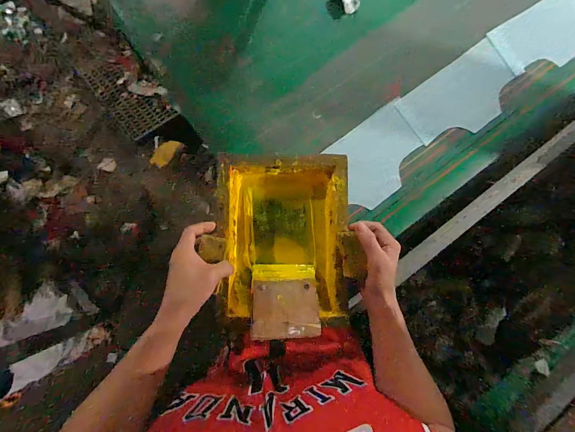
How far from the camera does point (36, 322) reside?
110.9 centimetres

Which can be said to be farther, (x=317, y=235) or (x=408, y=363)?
(x=317, y=235)

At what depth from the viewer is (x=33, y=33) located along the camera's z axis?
1392 millimetres

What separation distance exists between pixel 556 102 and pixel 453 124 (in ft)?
0.797

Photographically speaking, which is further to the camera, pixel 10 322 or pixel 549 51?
pixel 10 322

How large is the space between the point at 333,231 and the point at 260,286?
14.5 centimetres

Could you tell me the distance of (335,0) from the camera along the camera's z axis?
0.634m

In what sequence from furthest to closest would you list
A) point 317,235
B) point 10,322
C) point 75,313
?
point 75,313 → point 10,322 → point 317,235

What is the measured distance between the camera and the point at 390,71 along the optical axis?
2.076 feet

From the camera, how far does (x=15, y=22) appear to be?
1375 mm

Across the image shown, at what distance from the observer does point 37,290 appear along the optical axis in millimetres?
1092

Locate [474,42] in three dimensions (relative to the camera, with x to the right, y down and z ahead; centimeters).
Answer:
(41.8, -38.8, 67.5)

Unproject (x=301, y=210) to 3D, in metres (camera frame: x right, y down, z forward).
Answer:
(0.025, -0.009, 0.516)

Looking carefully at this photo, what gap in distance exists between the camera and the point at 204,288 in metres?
0.418

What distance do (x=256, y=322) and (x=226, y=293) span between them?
0.216 feet

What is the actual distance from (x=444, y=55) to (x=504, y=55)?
0.145 metres

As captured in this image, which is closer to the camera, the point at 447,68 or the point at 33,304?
the point at 447,68

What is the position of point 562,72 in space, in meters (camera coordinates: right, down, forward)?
(0.614, -0.320, 0.673)

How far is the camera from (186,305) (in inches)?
16.39

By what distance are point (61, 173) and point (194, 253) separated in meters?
1.258

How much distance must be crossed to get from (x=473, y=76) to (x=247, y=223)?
1.929ft

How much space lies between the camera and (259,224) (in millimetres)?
511

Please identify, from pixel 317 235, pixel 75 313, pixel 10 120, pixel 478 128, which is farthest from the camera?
pixel 10 120
